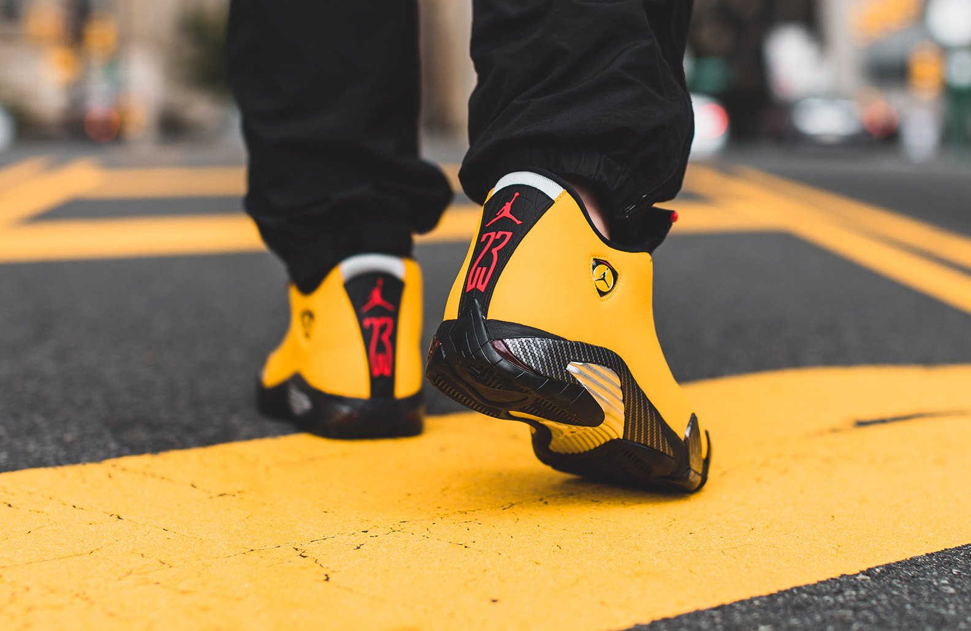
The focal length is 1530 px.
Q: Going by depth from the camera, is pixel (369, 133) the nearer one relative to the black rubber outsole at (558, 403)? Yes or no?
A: no
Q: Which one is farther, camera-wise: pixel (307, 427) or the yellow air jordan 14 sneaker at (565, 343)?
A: pixel (307, 427)
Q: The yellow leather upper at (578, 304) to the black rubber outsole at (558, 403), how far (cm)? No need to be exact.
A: About 7 cm.
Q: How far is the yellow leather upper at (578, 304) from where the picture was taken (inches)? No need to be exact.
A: Maybe 37 in.
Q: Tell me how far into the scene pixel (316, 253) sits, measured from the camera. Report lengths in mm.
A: Roughly 1162 mm from the viewpoint.
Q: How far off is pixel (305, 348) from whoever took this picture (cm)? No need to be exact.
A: That's 118 cm.
